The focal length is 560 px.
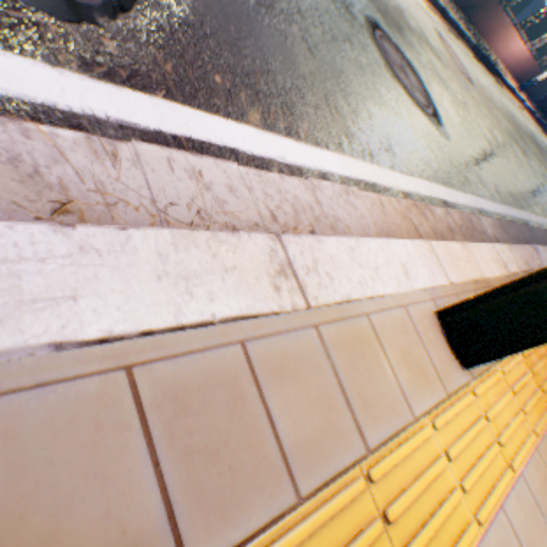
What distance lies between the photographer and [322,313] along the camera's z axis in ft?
5.33

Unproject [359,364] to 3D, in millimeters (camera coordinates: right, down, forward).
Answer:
(227, 241, 1671)

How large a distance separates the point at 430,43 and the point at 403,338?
27.8 feet

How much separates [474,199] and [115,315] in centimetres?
503

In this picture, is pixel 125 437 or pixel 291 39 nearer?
pixel 125 437

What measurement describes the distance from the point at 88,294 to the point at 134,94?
98 centimetres

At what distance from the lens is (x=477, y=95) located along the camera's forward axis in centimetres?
1102

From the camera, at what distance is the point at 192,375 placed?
109cm

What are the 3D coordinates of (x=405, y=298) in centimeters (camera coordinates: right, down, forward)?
(47, 7, 220)

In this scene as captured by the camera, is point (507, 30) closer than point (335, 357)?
No

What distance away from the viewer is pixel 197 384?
1096 millimetres

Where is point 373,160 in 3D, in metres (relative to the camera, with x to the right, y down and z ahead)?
(0.60, -0.71, 3.50)

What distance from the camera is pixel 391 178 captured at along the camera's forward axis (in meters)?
3.62

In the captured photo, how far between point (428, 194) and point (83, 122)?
318 centimetres

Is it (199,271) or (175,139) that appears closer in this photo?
(199,271)

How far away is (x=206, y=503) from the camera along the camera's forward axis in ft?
3.28

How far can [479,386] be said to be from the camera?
2374 millimetres

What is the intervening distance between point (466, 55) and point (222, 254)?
15.0 m

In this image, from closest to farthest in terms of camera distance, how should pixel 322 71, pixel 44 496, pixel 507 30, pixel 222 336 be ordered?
pixel 44 496 < pixel 222 336 < pixel 322 71 < pixel 507 30

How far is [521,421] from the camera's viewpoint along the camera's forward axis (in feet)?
8.63

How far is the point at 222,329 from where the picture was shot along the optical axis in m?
1.23

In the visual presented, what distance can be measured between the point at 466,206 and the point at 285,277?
3919 mm

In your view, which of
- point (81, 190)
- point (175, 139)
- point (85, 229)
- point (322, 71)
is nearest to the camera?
point (85, 229)
